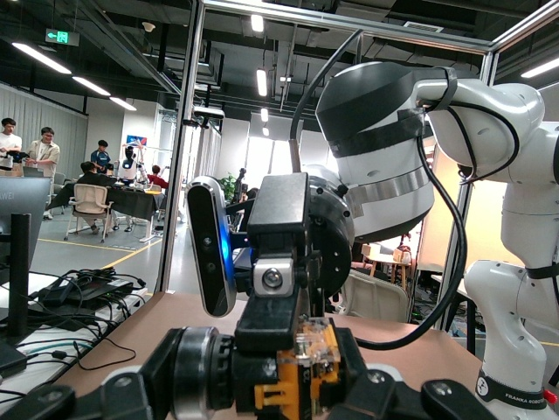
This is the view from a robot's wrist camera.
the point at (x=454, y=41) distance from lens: 139.3 centimeters
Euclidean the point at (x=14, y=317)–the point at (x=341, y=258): 103.8 centimeters
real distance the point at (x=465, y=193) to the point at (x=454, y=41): 63.7 centimeters
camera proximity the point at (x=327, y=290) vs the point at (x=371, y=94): The point at (x=327, y=290)
